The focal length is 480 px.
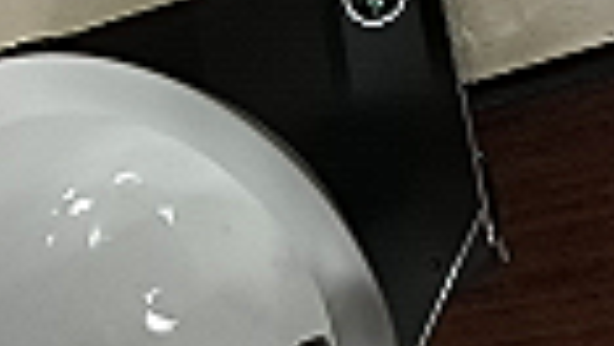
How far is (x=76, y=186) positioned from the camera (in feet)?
0.537

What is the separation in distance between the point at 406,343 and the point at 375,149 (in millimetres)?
161

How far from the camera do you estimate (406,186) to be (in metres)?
0.406

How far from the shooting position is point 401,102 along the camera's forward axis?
0.405 m

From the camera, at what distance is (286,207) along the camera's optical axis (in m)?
0.151

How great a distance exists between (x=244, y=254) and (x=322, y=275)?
27 mm

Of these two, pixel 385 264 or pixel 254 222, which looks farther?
pixel 385 264

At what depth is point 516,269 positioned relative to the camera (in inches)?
25.10

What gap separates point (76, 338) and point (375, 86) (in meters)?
0.313

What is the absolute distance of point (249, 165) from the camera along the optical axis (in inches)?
5.98

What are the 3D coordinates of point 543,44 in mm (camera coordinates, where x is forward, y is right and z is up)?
(503, 245, 134)

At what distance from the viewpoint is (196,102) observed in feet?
0.484

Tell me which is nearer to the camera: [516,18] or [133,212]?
[133,212]

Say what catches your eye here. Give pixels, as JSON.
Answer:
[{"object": "white bowl", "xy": [102, 238]}]

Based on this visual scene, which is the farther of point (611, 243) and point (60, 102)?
point (611, 243)

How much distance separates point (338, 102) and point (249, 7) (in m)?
0.125

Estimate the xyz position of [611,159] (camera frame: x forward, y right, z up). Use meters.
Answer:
(0.608, 0.374, 0.017)

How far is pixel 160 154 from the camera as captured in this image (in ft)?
0.512
